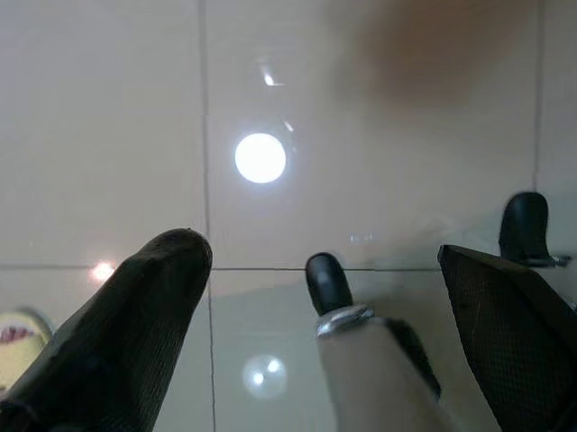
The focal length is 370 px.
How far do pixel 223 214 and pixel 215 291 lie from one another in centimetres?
14.3

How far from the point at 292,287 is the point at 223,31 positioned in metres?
0.473

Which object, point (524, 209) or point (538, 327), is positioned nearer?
point (538, 327)

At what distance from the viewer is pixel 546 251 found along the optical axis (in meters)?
0.601

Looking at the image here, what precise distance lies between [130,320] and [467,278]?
7.4cm

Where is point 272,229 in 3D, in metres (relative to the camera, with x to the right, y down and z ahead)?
(-0.039, 0.019, 0.659)

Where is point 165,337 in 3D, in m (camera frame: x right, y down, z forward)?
(-0.026, 0.024, 0.074)

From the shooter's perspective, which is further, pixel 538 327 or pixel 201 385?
pixel 201 385

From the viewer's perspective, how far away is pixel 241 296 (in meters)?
0.673

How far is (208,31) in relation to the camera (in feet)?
2.110

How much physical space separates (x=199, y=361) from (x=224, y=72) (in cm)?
53.6

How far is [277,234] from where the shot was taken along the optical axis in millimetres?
660

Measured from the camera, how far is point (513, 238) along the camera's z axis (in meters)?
0.606

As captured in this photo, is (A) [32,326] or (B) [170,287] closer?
(B) [170,287]

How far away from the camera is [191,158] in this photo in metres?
0.663

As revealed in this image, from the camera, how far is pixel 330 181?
2.113 feet

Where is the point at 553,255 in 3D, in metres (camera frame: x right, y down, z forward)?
(0.431, 0.061, 0.607)

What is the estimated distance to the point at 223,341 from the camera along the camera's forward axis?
0.682 metres

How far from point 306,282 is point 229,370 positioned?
0.223 metres

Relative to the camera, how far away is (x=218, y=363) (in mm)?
685

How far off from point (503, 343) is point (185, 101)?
0.673m
